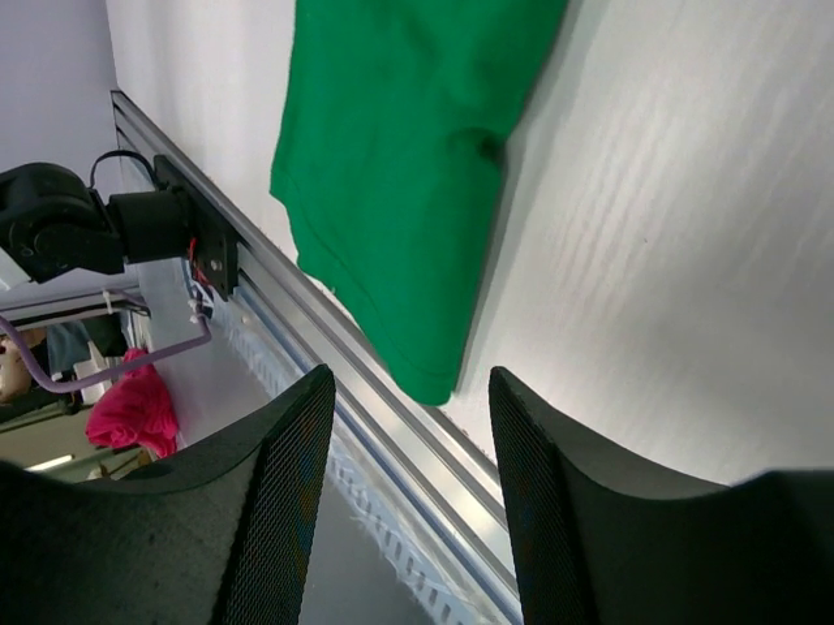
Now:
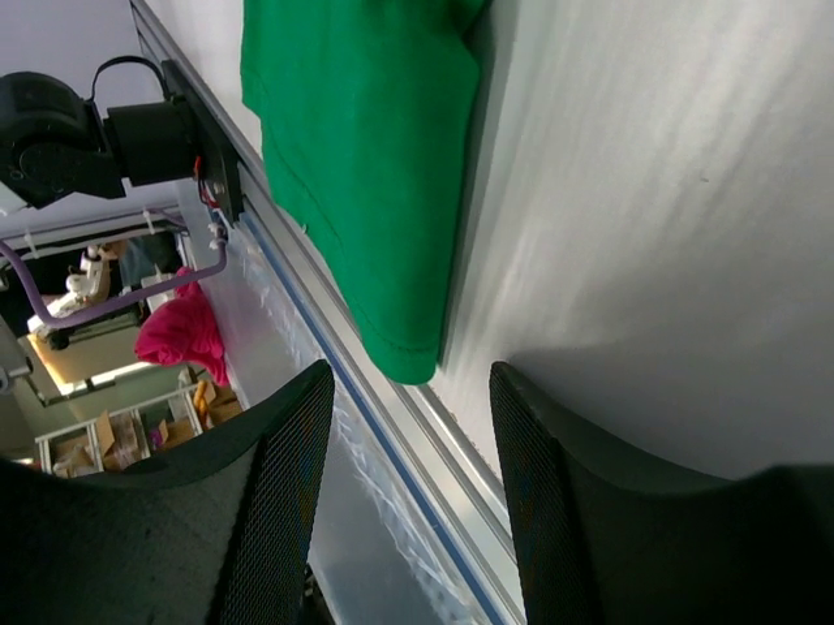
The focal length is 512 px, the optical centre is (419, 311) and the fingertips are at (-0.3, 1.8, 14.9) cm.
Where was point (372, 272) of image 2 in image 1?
[415, 315]
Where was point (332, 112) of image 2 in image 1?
[379, 203]
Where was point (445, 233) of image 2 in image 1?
[471, 286]
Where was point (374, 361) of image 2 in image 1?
[401, 386]
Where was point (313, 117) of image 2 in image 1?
[355, 206]
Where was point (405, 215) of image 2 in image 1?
[449, 272]
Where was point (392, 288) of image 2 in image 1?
[431, 325]
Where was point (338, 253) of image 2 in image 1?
[368, 308]
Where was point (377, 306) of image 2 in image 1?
[411, 340]
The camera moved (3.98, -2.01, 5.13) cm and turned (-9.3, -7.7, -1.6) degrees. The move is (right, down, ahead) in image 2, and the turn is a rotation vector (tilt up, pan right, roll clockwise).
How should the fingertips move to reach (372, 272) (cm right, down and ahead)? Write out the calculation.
In image 1: (415, 315)
Lens distortion: small
Without the rotation = (415, 315) rotated by (9.3, 7.7, 1.6) degrees = (486, 232)
Shift in x = 486 - 372 = 114 px
Pixels from centre = 486 - 419 = 67 px
Depth = (focal length × move right - pixels from centre × move ahead) / shift = (512 × 3.98 - 67 × 5.13) / 114 = (2037.76 - 343.71) / 114 = 1694.05 / 114 = 14.9 cm
Right of the camera = (x - centre x) × depth / focal length = (372 - 419) × 14.9 / 512 = -1.4 cm
Down from the camera = (y - centre y) × depth / focal length = (272 - 311) × 14.9 / 512 = -1.1 cm
Offset = (right, down, depth) - fingertips = (-1.4, -1.1, 14.9) - (-0.3, 1.8, 14.9) = (-1.1, -2.9, 0.0) cm
Would the fingertips close on that exact spot? no
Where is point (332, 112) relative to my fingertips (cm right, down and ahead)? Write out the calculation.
In image 1: (379, 203)
Lens distortion: small
Without the rotation = (379, 203) rotated by (9.3, 7.7, 1.6) degrees = (452, 112)
Shift in x = 452 - 332 = 120 px
Pixels from centre = 452 - 419 = 33 px
Depth = (focal length × move right - pixels from centre × move ahead) / shift = (512 × 3.98 - 33 × 5.13) / 120 = (2037.76 - 169.29) / 120 = 1868.47 / 120 = 15.6 cm
Right of the camera = (x - centre x) × depth / focal length = (332 - 419) × 15.6 / 512 = -2.7 cm
Down from the camera = (y - centre y) × depth / focal length = (112 - 311) × 15.6 / 512 = -6.1 cm
Offset = (right, down, depth) - fingertips = (-2.7, -6.1, 15.6) - (-0.3, 1.8, 14.9) = (-2.4, -7.9, 0.7) cm
Would the fingertips close on that exact spot? no
